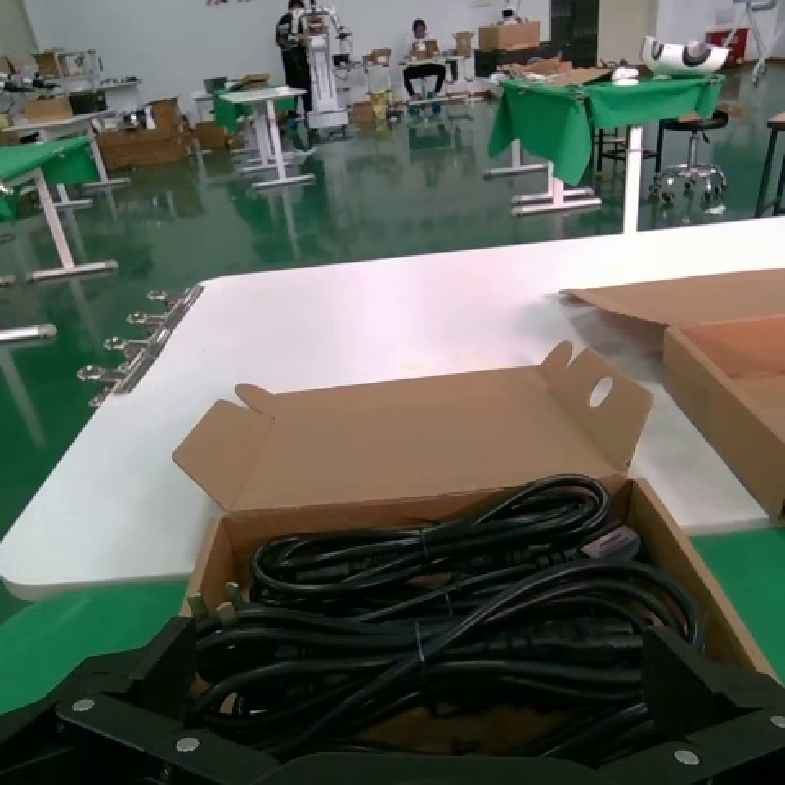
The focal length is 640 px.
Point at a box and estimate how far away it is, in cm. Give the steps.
Position in the image: (520, 33)
Endpoints: (477, 39), (538, 34)
Span in pixels = √((538 − 477)² + (39 − 34)²) = 61 px
Physical span ≈ 44.7 cm
Distance from the camera = focal length × physical span ÷ span in pixels = 640 × 44.7 ÷ 61 = 469.0 cm
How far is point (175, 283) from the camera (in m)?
3.457
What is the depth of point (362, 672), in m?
0.265
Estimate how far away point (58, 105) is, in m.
5.559
